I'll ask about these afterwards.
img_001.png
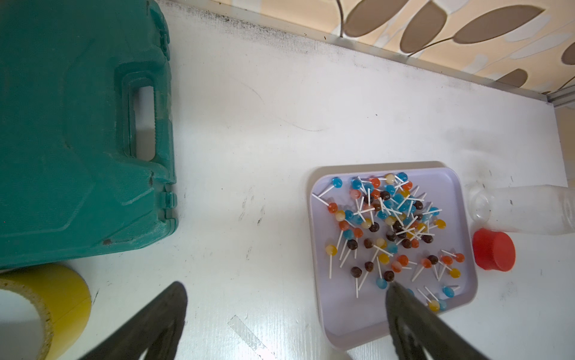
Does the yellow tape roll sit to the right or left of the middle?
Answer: left
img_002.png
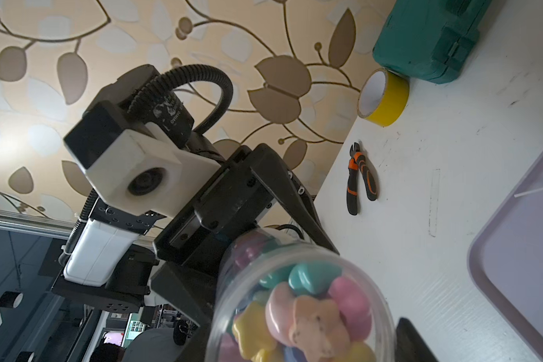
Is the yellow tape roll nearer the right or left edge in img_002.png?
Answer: right
